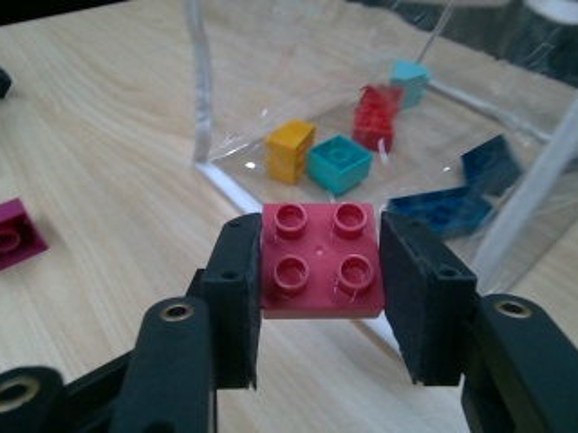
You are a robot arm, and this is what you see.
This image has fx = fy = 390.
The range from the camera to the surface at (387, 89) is 328 mm.
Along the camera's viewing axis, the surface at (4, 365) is 178 mm out.
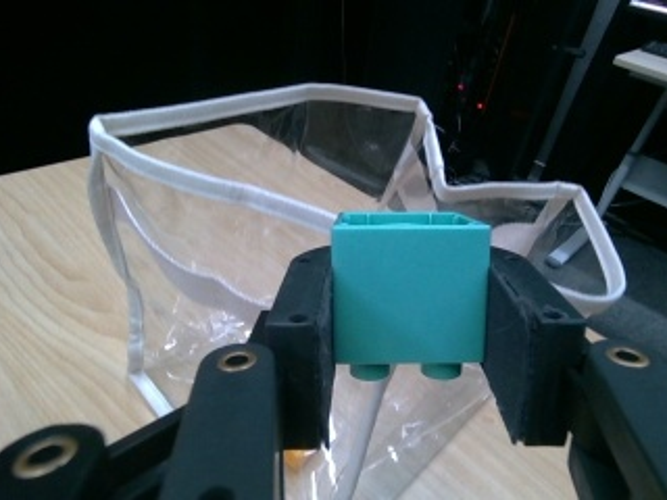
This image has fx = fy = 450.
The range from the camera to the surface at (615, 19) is 1649 mm.
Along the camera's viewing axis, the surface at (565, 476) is 326 mm out.
